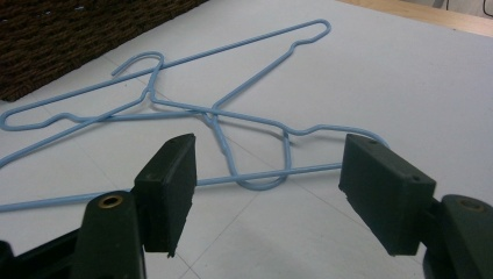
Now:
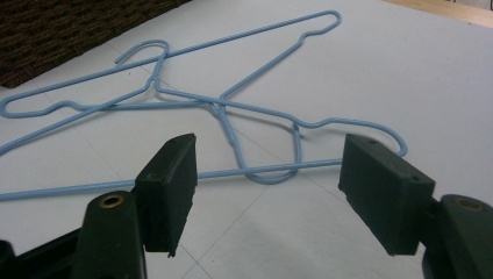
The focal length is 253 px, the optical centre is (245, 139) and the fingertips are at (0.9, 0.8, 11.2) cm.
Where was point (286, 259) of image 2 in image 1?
[276, 263]
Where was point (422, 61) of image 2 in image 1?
[408, 66]
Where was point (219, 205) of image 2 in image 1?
[211, 211]
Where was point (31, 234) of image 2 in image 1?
[31, 243]
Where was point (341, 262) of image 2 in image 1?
[328, 264]
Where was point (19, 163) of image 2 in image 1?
[19, 174]
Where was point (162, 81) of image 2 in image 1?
[157, 92]
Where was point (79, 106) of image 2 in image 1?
[77, 118]
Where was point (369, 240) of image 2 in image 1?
[355, 242]
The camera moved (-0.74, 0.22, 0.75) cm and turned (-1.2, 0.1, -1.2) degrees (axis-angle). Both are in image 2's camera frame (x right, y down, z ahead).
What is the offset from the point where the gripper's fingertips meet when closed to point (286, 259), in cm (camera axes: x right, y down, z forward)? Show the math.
In image 1: (276, 263)
Lens distortion: small
Without the rotation = (276, 263) rotated by (1.2, -0.1, 1.2) degrees = (273, 257)
Disparity in x = 273 - 286 = -13 px
Pixels from centre = 273 - 245 = 28 px
Depth = (focal length * move right - pixels from centre * move ahead) / disparity = (253 * (-0.74) - 28 * 0.75) / (-13) = (-187.22 - 21) / (-13) = -208.22 / (-13) = 16.0 cm
Right of the camera = (x - centre x) * depth / focal length = (286 - 245) * 16.0 / 253 = 2.6 cm
Down from the camera = (y - centre y) * depth / focal length = (259 - 139) * 16.0 / 253 = 7.6 cm
Offset = (right, down, depth) - fingertips = (2.6, 7.6, 16.0) - (0.9, 0.8, 11.2) = (1.7, 6.8, 4.8) cm
Between the fingers? no
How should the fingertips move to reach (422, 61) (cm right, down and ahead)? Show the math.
In image 1: (408, 66)
Lens distortion: small
Without the rotation = (408, 66) rotated by (1.2, -0.1, 1.2) degrees = (410, 64)
Disparity in x = 410 - 422 = -12 px
Pixels from centre = 410 - 245 = 165 px
Depth = (focal length * move right - pixels from centre * move ahead) / disparity = (253 * (-0.74) - 165 * 0.75) / (-12) = (-187.22 - 123.75) / (-12) = -310.97 / (-12) = 25.9 cm
Right of the camera ~ 18.4 cm
Down from the camera ~ -8.2 cm
Offset = (right, down, depth) - fingertips = (18.4, -8.2, 25.9) - (0.9, 0.8, 11.2) = (17.5, -9.0, 14.7) cm
Between the fingers? no
